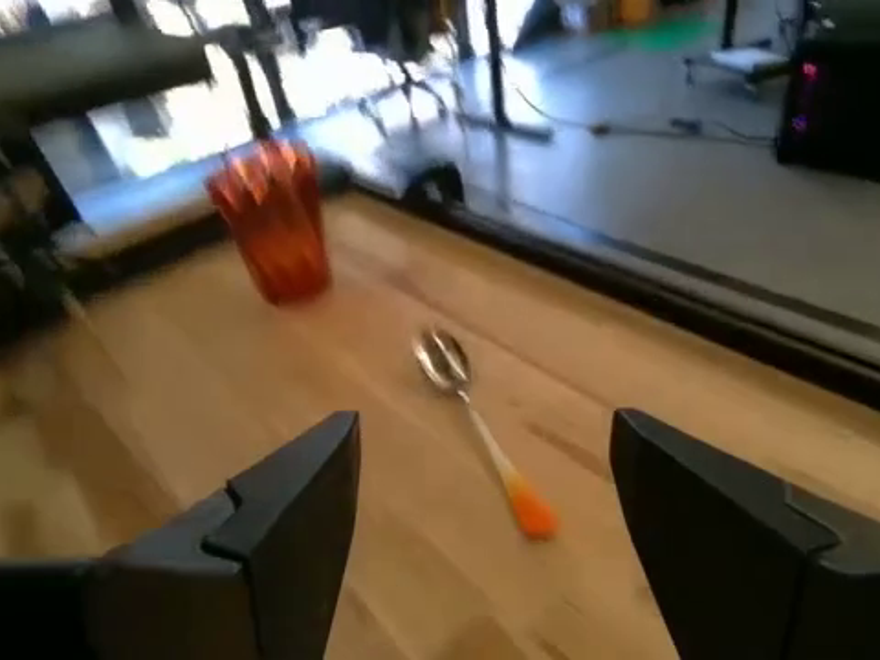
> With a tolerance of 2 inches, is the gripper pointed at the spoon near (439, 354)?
no
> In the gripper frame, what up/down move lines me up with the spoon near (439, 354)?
4.0 inches down
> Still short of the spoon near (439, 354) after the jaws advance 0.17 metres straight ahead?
yes
